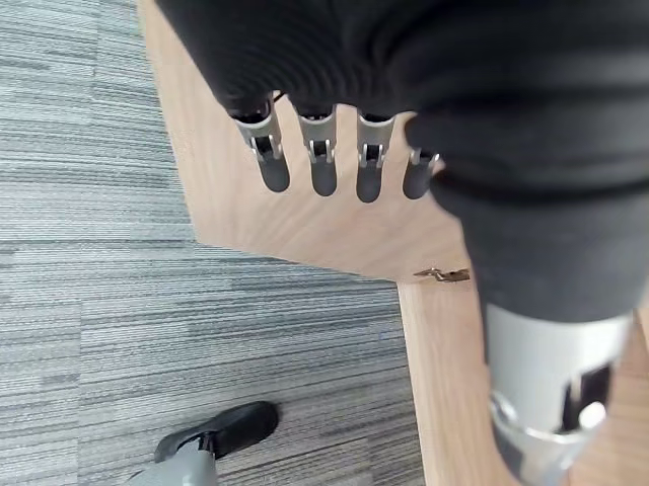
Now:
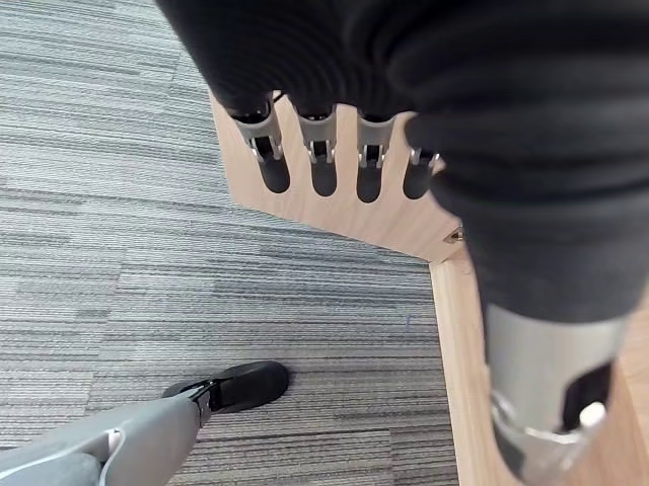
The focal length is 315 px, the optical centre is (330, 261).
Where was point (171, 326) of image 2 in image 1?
[150, 379]
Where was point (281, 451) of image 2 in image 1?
[275, 474]
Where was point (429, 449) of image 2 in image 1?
[400, 445]
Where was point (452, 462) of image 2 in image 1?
[418, 452]
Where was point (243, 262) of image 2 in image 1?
[216, 300]
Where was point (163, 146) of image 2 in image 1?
[99, 168]
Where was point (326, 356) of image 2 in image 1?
[307, 383]
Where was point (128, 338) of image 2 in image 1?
[106, 399]
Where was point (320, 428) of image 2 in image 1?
[309, 448]
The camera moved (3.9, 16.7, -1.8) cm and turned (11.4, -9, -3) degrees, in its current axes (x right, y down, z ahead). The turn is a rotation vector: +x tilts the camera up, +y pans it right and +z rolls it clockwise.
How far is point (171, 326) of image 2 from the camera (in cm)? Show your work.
Match in image 1: (150, 379)
Lens distortion: small
Without the rotation = (150, 379) rotated by (-11.4, 9, 3) degrees = (190, 435)
Shift in y = 435 − 326 = 109 px
Pixels from centre = 435 − 261 = 174 px
Depth = (focal length × move down − pixels from centre × move ahead) ÷ shift = (315 × 16.7 − 174 × (-1.8)) ÷ 109 = (5260.5 − (-313.2)) ÷ 109 = 5573.7 ÷ 109 = 51.1 cm
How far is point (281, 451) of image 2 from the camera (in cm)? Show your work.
Match in image 1: (275, 474)
Lens distortion: small
Without the rotation = (275, 474) rotated by (-11.4, 9, 3) degrees = (305, 573)
Shift in y = 573 − 451 = 122 px
Pixels from centre = 573 − 261 = 312 px
Depth = (focal length × move down − pixels from centre × move ahead) ÷ shift = (315 × 16.7 − 312 × (-1.8)) ÷ 122 = (5260.5 − (-561.6)) ÷ 122 = 5822.1 ÷ 122 = 47.7 cm
